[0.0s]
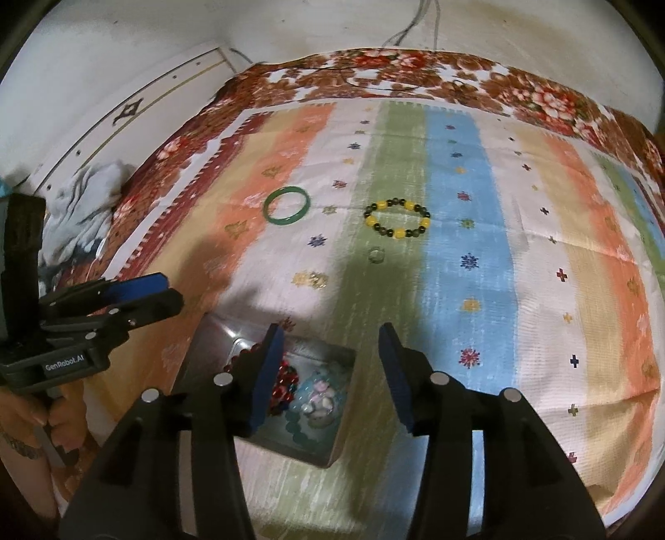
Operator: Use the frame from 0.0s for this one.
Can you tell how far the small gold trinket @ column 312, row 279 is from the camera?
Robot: 292 mm
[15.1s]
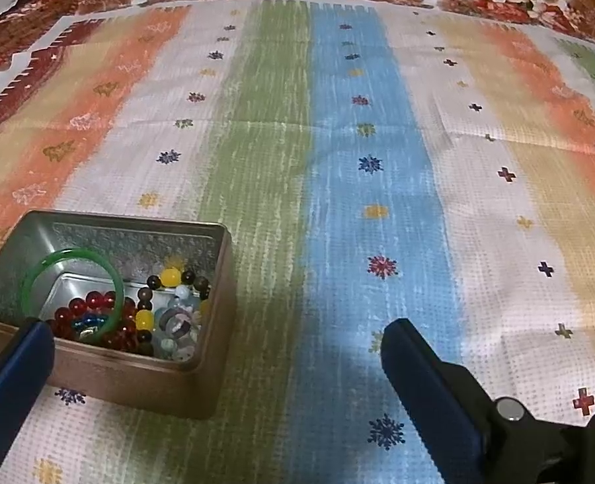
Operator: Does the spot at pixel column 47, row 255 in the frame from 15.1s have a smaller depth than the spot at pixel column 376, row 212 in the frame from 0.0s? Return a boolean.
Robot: true
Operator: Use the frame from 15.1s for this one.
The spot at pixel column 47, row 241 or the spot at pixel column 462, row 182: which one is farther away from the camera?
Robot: the spot at pixel column 462, row 182
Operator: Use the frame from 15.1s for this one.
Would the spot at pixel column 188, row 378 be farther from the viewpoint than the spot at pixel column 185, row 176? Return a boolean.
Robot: false
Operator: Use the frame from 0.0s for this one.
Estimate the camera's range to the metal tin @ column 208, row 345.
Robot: 212 mm
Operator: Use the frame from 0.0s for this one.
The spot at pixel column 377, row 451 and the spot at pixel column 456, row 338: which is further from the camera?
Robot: the spot at pixel column 456, row 338
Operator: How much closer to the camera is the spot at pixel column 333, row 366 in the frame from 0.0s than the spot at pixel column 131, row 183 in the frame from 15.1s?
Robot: 123 mm
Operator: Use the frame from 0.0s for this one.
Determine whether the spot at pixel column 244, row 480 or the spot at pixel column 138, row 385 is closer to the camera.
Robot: the spot at pixel column 244, row 480
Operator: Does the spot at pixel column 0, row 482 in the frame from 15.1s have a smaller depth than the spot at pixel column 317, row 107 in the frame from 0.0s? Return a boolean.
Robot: true
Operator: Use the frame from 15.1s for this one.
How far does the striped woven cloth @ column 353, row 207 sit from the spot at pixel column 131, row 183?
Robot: 198 mm
